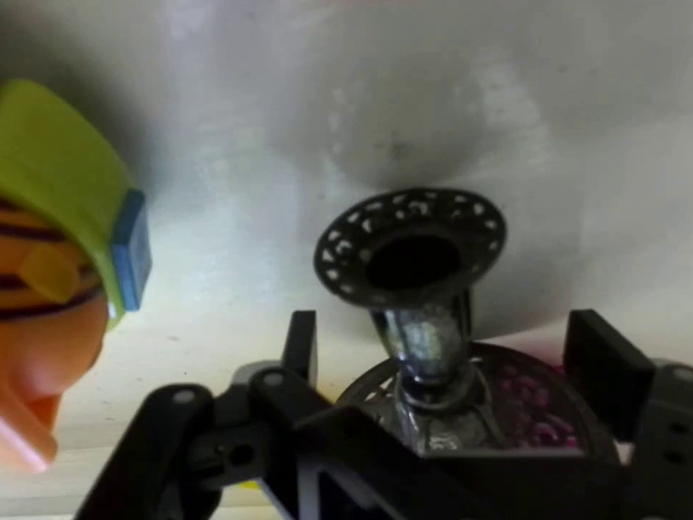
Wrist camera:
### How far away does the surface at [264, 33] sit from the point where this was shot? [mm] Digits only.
98

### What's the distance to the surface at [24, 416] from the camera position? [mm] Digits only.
90

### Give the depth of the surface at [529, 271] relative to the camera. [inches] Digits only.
6.5

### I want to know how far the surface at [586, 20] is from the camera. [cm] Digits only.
9.5

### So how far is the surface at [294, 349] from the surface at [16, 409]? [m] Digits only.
0.063

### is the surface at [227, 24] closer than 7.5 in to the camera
Yes

